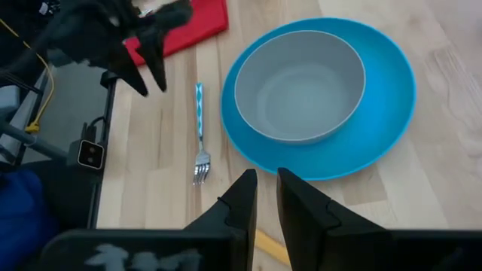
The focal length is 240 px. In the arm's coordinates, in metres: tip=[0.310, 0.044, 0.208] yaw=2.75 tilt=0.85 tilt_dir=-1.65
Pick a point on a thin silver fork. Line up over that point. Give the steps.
Thin silver fork: pixel (203, 157)
Where the gripper would land: (309, 223)
Gap right in the picture ≈ -0.144 m
Gap up in the picture ≈ 0.096 m
Picture right, in the arm's axes = (cos(yaw), sin(yaw)) = (cos(2.75), sin(2.75)) = (-0.924, 0.382)
Picture up, in the arm's axes = (-sin(yaw), cos(yaw)) = (-0.382, -0.924)
Move = gap right × picture right + gap up × picture up = -0.144 × (-0.924, 0.382) + 0.096 × (-0.382, -0.924) = (0.096, -0.144) m
New position = tip + move = (0.310, 0.044) + (0.096, -0.144) = (0.406, -0.100) m
Length of the move = √(0.096² + (-0.144)²) = 0.173 m
Already lined up (within 0.02 m)? 0.173 ≥ 0.02, so no
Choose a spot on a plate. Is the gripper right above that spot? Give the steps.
Plate: pixel (328, 159)
Where the gripper would land: (309, 223)
Gap right in the picture ≈ 0.032 m
Gap up in the picture ≈ 0.074 m
Picture right, in the arm's axes = (cos(yaw), sin(yaw)) = (cos(2.75), sin(2.75)) = (-0.924, 0.382)
Picture up, in the arm's axes = (-sin(yaw), cos(yaw)) = (-0.382, -0.924)
Move = gap right × picture right + gap up × picture up = 0.032 × (-0.924, 0.382) + 0.074 × (-0.382, -0.924) = (-0.058, -0.056) m
New position = tip + move = (0.310, 0.044) + (-0.058, -0.056) = (0.252, -0.012) m
Length of the move = √((-0.058)² + (-0.056)²) = 0.081 m
Lined up (within 0.02 m)? 0.081 ≥ 0.02, so no
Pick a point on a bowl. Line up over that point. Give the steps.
Bowl: pixel (300, 83)
Where the gripper would land: (309, 223)
Gap right in the picture ≈ 0.009 m (as if seen from straight overhead; perspective puts the point's pixel left of the landing spot)
Gap up in the picture ≈ 0.194 m
Picture right, in the arm's axes = (cos(yaw), sin(yaw)) = (cos(2.75), sin(2.75)) = (-0.924, 0.382)
Picture up, in the arm's axes = (-sin(yaw), cos(yaw)) = (-0.382, -0.924)
Move = gap right × picture right + gap up × picture up = 0.009 × (-0.924, 0.382) + 0.194 × (-0.382, -0.924) = (-0.082, -0.176) m
New position = tip + move = (0.310, 0.044) + (-0.082, -0.176) = (0.228, -0.132) m
Length of the move = √((-0.082)² + (-0.176)²) = 0.194 m
Already lined up (within 0.02 m)? 0.194 ≥ 0.02, so no
